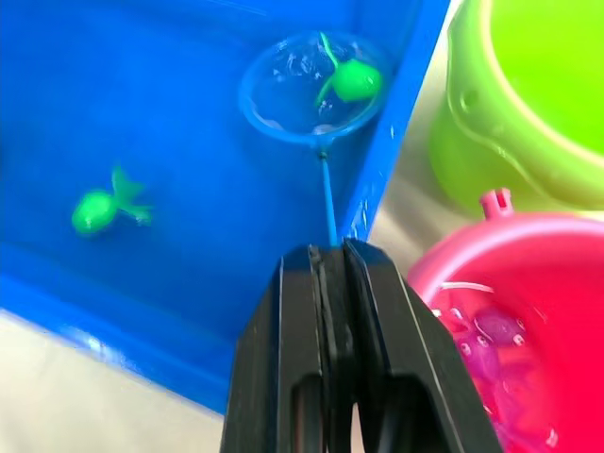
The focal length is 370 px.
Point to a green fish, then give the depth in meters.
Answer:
[353,80], 0.175 meters

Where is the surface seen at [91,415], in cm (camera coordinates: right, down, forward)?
(-9.7, 8.8, 16.7)

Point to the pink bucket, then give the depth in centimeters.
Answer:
(510, 310), 16.5 centimeters

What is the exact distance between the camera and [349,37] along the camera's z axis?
0.630 ft

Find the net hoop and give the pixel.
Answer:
[311, 90]

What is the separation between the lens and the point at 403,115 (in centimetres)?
13.9

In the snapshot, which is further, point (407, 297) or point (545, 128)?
point (545, 128)

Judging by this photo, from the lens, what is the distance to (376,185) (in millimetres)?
131

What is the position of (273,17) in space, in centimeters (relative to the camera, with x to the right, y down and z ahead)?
(-1.7, -11.7, 20.8)

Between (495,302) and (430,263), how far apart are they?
72 mm

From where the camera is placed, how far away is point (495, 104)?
12.3 centimetres

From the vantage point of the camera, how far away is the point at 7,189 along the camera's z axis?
193 millimetres

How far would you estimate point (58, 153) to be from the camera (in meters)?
0.200

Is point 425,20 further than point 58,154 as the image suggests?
No

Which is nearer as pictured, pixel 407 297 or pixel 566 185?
pixel 407 297

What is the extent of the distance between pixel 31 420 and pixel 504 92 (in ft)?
0.785

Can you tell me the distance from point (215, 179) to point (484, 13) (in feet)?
0.447

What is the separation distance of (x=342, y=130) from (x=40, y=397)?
189 millimetres

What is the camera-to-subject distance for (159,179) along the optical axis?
0.193m

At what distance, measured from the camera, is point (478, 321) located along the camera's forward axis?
0.167 m
